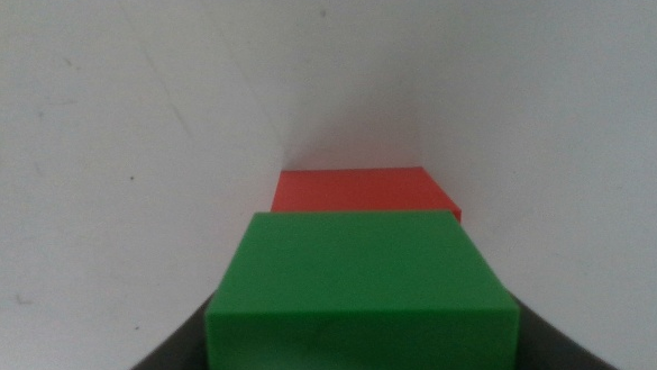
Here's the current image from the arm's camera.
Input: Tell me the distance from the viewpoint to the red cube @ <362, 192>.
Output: 0.153 m
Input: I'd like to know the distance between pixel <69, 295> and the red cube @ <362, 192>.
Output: 0.114 m
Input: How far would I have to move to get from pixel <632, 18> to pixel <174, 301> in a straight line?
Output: 0.187 m
